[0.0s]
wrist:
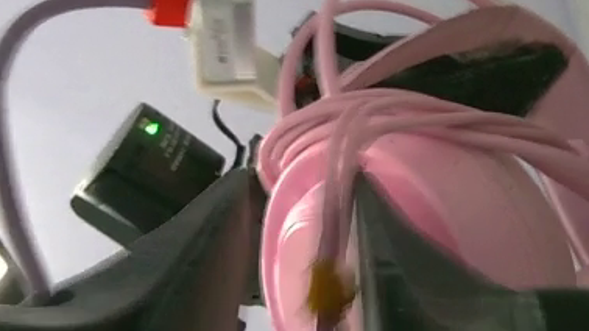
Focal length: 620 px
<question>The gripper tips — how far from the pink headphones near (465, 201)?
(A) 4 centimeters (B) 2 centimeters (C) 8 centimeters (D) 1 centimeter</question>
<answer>(A)</answer>
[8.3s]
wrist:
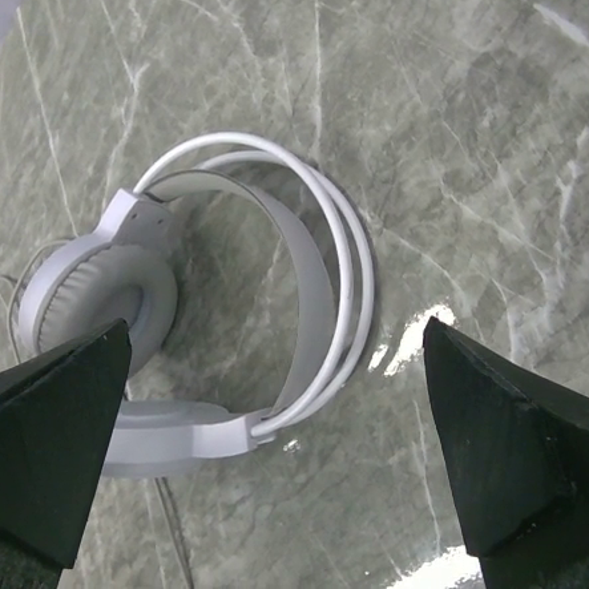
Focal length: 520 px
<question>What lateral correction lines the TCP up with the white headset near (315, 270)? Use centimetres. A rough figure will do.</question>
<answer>Right by 2 centimeters.</answer>
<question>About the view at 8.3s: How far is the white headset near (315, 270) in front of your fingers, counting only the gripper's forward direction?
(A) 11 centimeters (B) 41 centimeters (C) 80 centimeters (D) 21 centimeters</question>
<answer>(A)</answer>
